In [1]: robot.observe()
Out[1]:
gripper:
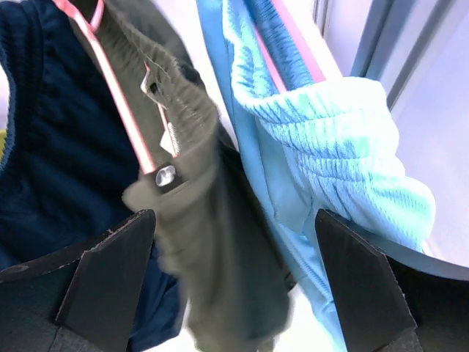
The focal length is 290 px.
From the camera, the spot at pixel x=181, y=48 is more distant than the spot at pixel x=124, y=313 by 91 mm.
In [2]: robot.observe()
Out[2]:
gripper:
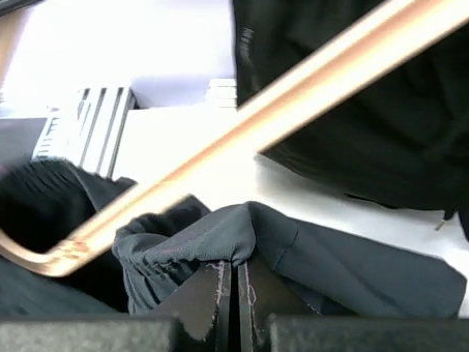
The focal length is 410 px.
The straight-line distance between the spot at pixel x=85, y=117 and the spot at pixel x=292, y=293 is 626 mm.
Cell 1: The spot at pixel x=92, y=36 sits 210 mm from the camera.
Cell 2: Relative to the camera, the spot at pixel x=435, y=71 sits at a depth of 264 mm.
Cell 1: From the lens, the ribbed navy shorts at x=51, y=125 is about 274 mm away.
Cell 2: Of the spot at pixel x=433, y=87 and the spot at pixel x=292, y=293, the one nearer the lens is the spot at pixel x=292, y=293.
